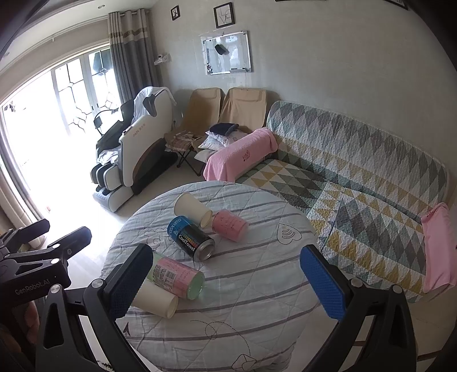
> If a sensor reports each object's distance from the lens in meters, which reading would be lower, the white paper cup at (154, 299) or the pink cup at (230, 225)?
the white paper cup
> To drag the pink cup at (230, 225) away from the white paper cup at (154, 299), should I pull it rightward in the picture?
yes
> Which has fewer pixel columns between it and the image's right edge: the white paper cup at (154, 299) or the pink cup at (230, 225)?
the pink cup
> With focus locked on the pink cup at (230, 225), does the white paper cup at (154, 299) sit behind the focus or in front of the focus?
in front of the focus
> Which of the pink cup at (230, 225) or the white paper cup at (154, 299) leaves more empty space between itself and the top of the image?
the white paper cup
